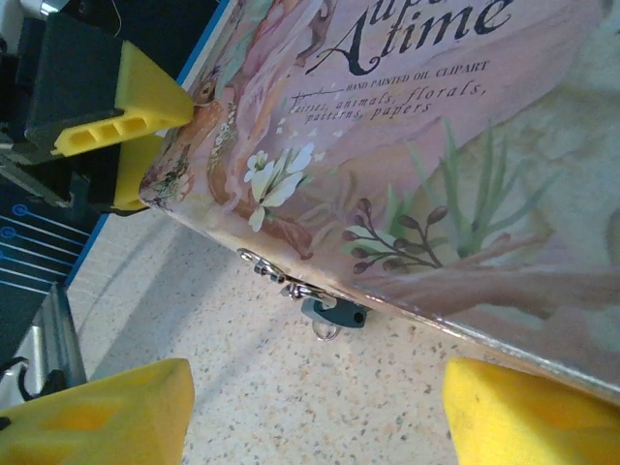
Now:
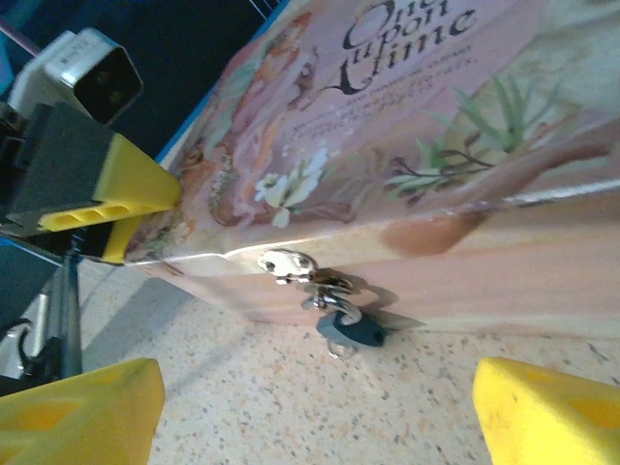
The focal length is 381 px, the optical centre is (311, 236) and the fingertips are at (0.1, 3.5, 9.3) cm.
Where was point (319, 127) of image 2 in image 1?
[315, 108]
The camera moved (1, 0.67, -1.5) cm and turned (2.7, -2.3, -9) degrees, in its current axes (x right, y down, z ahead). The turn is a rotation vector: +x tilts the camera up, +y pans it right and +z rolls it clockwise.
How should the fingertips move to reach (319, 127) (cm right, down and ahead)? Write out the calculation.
Same point in image 1: (315, 108)
Lens distortion: small
Without the rotation = (315, 108) rotated by (-2.7, 2.3, 9) degrees = (348, 131)
Disparity in x = 348 - 319 = 29 px
Pixels from centre = 348 - 311 = 37 px
Depth = (focal length * move right - pixels from centre * move ahead) / disparity = (381 * 1 - 37 * (-1.5)) / 29 = (381 - (-55.5)) / 29 = 436.5 / 29 = 15.1 cm
Right of the camera = (x - centre x) * depth / focal length = (319 - 311) * 15.1 / 381 = 0.3 cm
Down from the camera = (y - centre y) * depth / focal length = (127 - 236) * 15.1 / 381 = -4.3 cm
From the fingertips = (right, down, depth) - fingertips = (0.3, -4.3, 15.1) - (0.1, 3.5, 9.3) = (0.2, -7.8, 5.8) cm
Is that point where the fingertips would close? no
